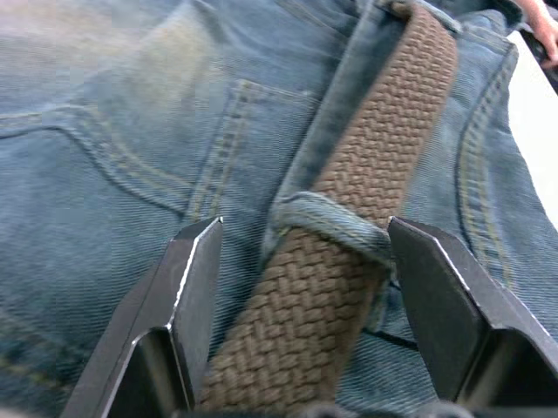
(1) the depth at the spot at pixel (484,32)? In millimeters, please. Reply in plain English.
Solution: It's roughly 193 millimeters from the lens.
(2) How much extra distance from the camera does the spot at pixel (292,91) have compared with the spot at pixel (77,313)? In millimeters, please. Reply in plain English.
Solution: Roughly 75 millimeters.
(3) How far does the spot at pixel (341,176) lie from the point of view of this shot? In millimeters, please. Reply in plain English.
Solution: Its depth is about 105 millimeters.
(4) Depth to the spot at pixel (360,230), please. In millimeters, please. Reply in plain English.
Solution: About 95 millimeters from the camera.
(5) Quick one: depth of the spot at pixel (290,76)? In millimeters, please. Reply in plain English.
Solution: Estimated at 169 millimeters.
